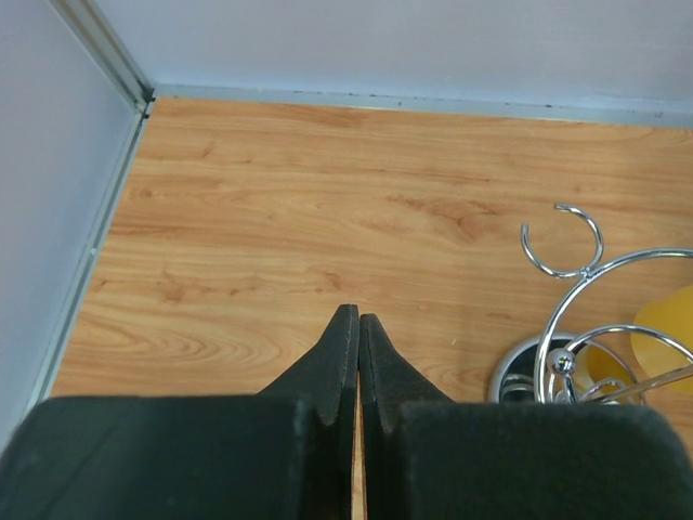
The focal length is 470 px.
please estimate depth for pixel (615, 25)
Answer:
48.3 cm
Pixel (537, 332) and pixel (277, 29): which of them is farther from the lens?
Answer:
pixel (277, 29)
Tell me if pixel (183, 60) is farther away than pixel (23, 172). (yes/no)
Answer:
yes
